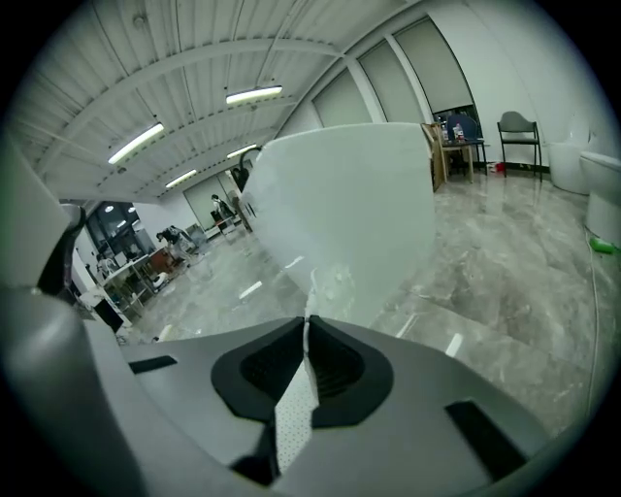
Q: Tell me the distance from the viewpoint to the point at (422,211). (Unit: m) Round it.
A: 0.5m
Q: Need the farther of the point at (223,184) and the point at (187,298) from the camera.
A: The point at (223,184)
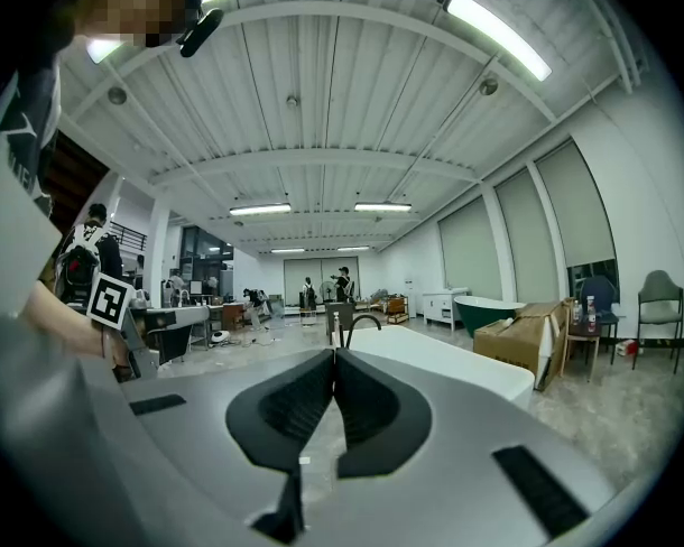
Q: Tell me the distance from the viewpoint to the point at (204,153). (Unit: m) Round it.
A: 1.6m
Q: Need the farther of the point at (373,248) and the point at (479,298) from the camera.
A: The point at (373,248)
